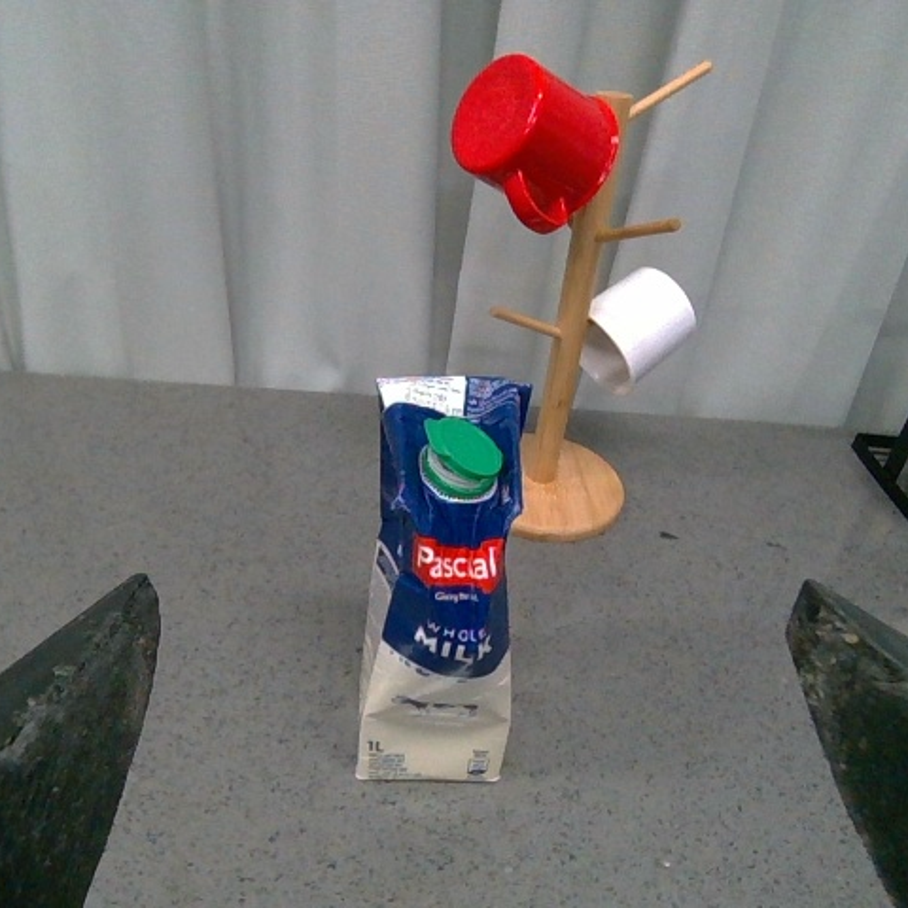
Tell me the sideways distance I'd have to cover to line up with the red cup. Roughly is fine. Roughly 6 cm right for the red cup.
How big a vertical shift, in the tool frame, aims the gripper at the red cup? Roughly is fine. Estimate: 2 cm up.
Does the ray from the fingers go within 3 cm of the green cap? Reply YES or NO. NO
